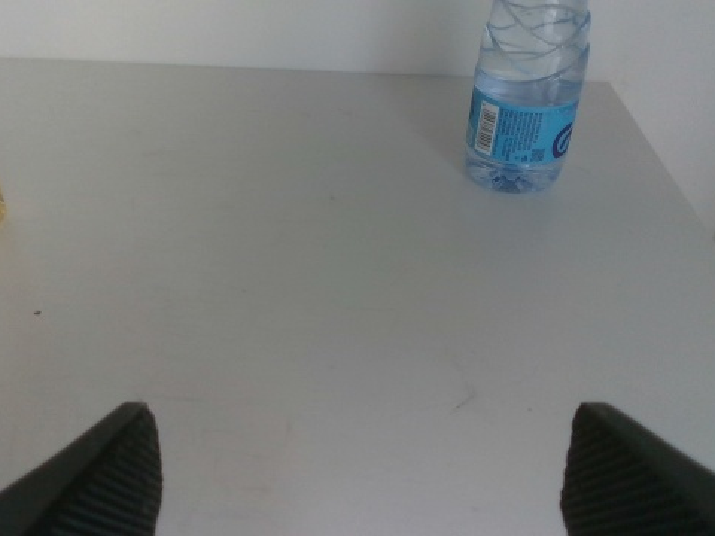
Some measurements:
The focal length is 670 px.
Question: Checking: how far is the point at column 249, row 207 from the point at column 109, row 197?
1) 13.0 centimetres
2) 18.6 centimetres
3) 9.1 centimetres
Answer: 3

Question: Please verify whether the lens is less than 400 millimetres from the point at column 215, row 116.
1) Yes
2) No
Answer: 2

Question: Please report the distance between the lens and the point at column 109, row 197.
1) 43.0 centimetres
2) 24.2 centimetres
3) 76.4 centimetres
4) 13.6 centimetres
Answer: 1

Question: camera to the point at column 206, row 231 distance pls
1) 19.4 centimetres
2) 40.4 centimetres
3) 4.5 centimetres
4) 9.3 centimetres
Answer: 2

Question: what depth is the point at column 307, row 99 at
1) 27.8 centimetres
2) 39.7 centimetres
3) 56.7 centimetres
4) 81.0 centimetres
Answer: 3

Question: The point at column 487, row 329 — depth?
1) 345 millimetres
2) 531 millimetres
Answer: 1

